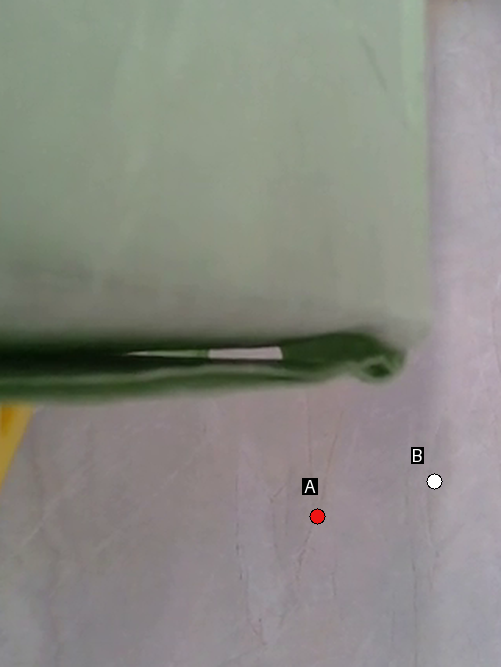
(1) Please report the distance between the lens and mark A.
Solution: That's 8.4in.
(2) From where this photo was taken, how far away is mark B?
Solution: That's 9.4in.
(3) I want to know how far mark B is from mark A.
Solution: About 2.1in, straight-line.
